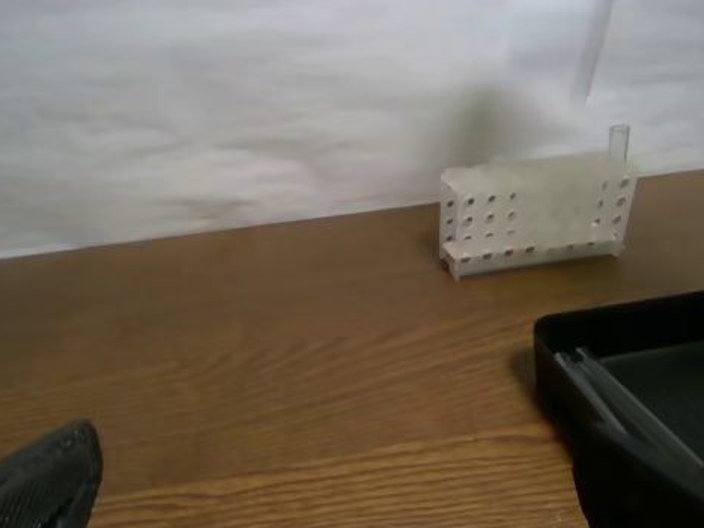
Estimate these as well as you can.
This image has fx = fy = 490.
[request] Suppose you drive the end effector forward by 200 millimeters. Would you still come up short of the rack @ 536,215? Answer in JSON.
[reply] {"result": true}
